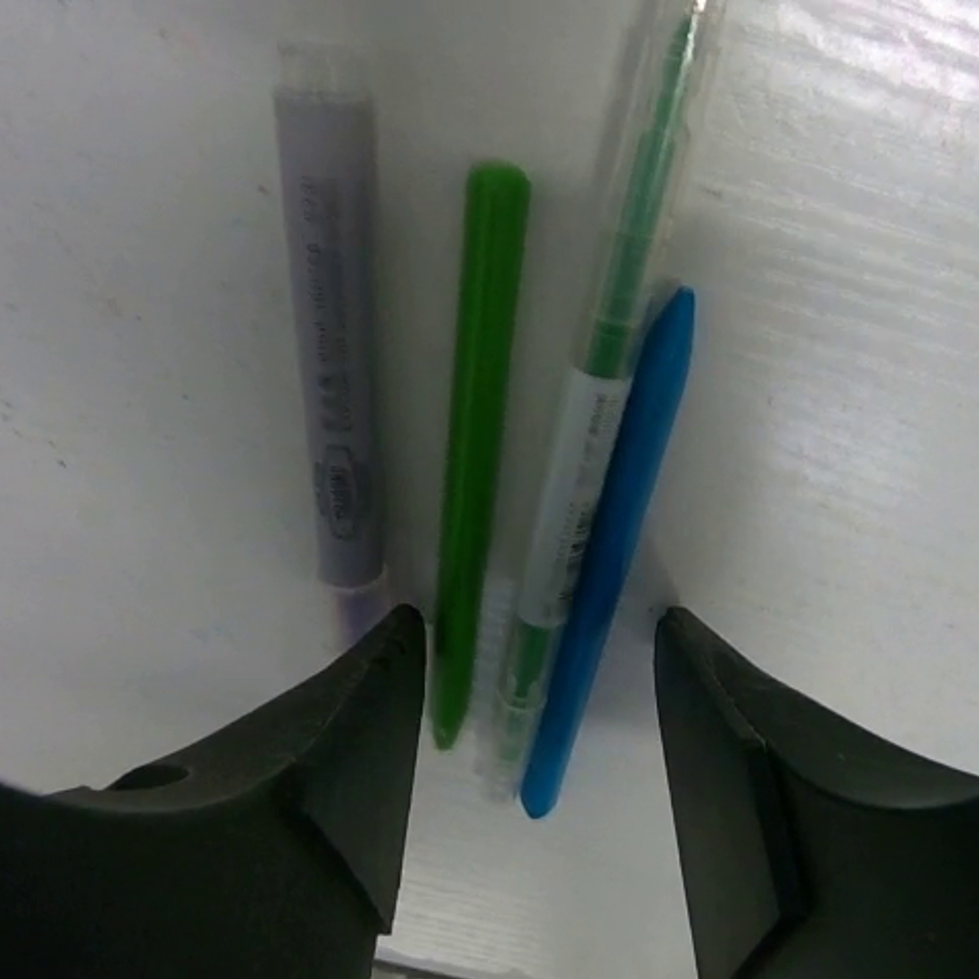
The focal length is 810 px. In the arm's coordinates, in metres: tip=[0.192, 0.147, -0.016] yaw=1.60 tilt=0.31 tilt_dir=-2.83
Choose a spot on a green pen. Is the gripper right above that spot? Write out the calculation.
Green pen: pixel (495, 183)
Spot straight below the gripper: (538, 624)
Gap right in the image ≈ -0.004 m
Gap up in the image ≈ 0.078 m
Image right, in the arm's axes = (cos(yaw), sin(yaw)) = (cos(1.60), sin(1.60)) = (-0.029, 1.000)
Image up, in the arm's axes = (-sin(yaw), cos(yaw)) = (-1.000, -0.029)
Move = gap right × image right + gap up × image up = -0.004 × (-0.029, 1.000) + 0.078 × (-1.000, -0.029) = (-0.078, -0.006) m
New position = tip + move = (0.192, 0.147) + (-0.078, -0.006) = (0.114, 0.141) m
Distance to move = √((-0.078)² + (-0.006)²) = 0.078 m
Lined up (within 0.02 m)? 0.078 ≥ 0.02, so no
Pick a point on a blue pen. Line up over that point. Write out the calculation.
Blue pen: pixel (666, 358)
Spot straight below the gripper: (538, 624)
Gap right in the image ≈ 0.020 m
Gap up in the image ≈ 0.054 m
Image right, in the arm's axes = (cos(yaw), sin(yaw)) = (cos(1.60), sin(1.60)) = (-0.029, 1.000)
Image up, in the arm's axes = (-sin(yaw), cos(yaw)) = (-1.000, -0.029)
Move = gap right × image right + gap up × image up = 0.020 × (-0.029, 1.000) + 0.054 × (-1.000, -0.029) = (-0.055, 0.018) m
New position = tip + move = (0.192, 0.147) + (-0.055, 0.018) = (0.137, 0.165) m
Distance to move = √((-0.055)² + 0.018²) = 0.058 m
Lined up before moving (within 0.02 m)? 0.058 ≥ 0.02, so no
